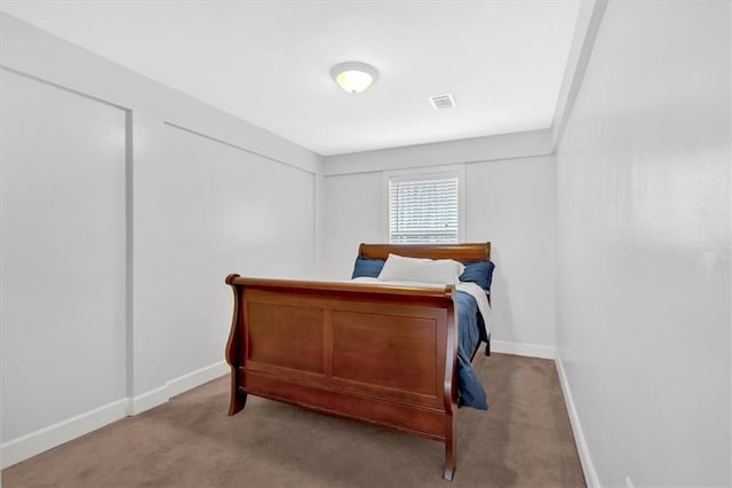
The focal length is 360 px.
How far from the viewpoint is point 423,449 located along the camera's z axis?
2078 millimetres

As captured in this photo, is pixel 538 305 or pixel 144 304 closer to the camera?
pixel 144 304

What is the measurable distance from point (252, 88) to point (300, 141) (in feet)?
4.65

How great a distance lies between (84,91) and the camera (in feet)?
7.45

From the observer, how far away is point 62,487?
176 centimetres

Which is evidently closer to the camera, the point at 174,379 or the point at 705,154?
the point at 705,154

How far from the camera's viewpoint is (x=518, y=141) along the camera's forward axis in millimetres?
3863

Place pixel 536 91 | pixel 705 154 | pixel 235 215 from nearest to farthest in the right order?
pixel 705 154 < pixel 536 91 < pixel 235 215

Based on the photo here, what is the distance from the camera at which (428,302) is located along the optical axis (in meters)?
1.96

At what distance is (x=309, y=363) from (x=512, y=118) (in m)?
2.86

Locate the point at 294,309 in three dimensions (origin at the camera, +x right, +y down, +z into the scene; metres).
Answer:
(-0.46, 0.43, 2.35)

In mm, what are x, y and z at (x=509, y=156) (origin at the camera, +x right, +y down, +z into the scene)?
(1546, -942, 3912)

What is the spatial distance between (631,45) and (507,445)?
2.04 m

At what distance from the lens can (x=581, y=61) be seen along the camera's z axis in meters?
1.88

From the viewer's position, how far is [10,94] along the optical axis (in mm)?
1973

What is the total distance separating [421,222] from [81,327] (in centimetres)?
333

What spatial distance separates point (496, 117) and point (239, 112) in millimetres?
2399

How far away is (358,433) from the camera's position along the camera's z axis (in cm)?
225

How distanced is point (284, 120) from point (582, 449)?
3399mm

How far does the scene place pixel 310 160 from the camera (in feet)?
15.2

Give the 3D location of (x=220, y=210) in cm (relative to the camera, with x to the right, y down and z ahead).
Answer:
(-134, -31, 333)

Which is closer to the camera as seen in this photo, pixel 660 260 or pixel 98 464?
pixel 660 260

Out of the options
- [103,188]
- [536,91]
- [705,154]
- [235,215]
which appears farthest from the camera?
[235,215]
